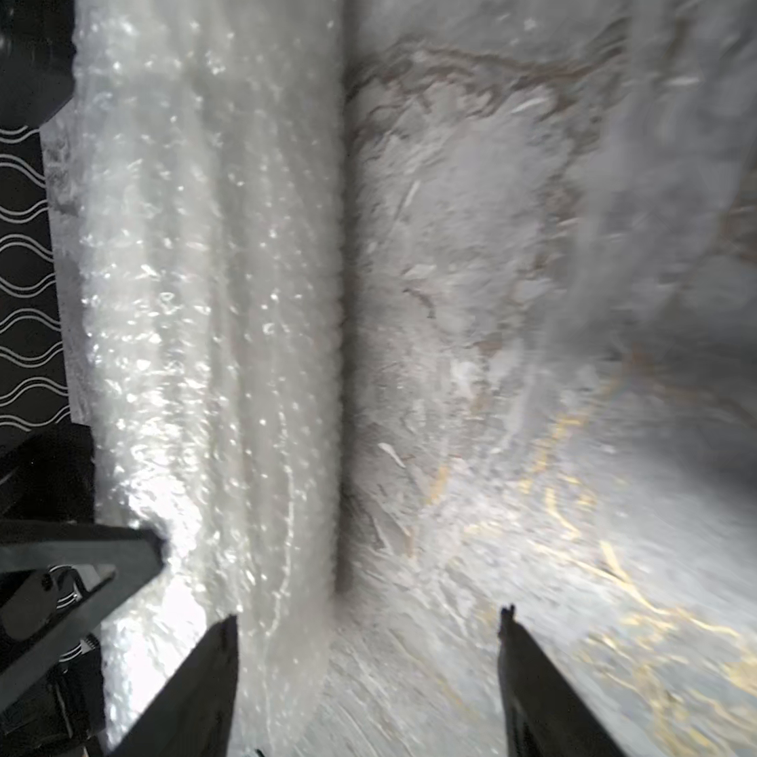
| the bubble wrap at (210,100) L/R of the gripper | left |
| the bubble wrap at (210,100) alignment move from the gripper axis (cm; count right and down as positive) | -5.2, -10.1 |
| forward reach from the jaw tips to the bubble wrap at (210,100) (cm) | 9.9 |
